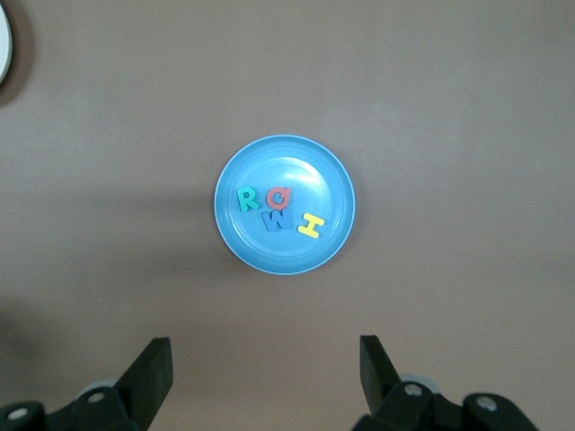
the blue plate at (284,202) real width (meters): 0.20
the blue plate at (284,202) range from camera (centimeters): 50
